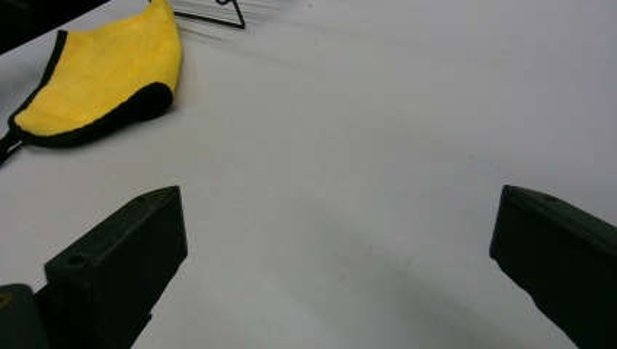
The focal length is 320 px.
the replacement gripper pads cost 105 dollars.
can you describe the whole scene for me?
two dark gripper jaws reach in from the lower left and right over a plain, light-coloured surface. a yellow cloth with black edging lies in the upper left, and part of a black wire object shows at the top edge. the rest of the surface is mostly bare, with a few faint marks and soft shadows.
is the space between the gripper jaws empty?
yes, nothing's held there
How much is the distance from the surface at 283,192 to the surface at 69,55? Answer in cm. Roughly is fine. Digits only.
34
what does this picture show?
a mostly empty pale tabletop seen between two dark gripper jaws, with a cloth and part of a black wire object near the top.
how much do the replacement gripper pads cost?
they cost 105 dollars.
Is the surface at 147,250 further away from the camera than the cloth seen at 102,80? Return a boolean.
False
the depth at the surface at 69,55? Answer in cm. Roughly is fine. Digits only.
36
